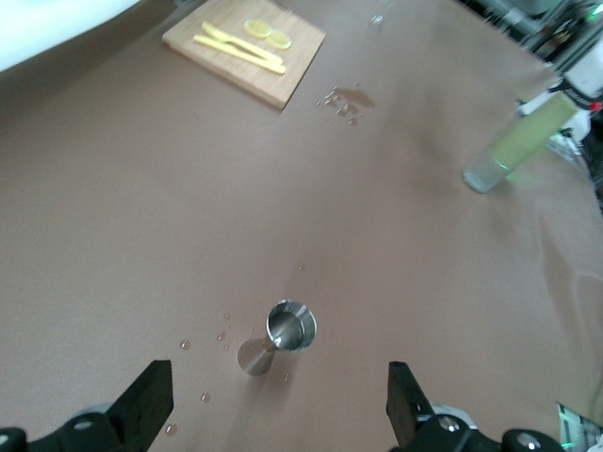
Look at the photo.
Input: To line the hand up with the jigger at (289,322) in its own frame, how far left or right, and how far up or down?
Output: left: 0.5 centimetres / down: 4.5 centimetres
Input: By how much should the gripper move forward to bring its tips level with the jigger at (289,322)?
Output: about 19.0 centimetres
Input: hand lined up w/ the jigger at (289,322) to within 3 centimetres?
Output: no
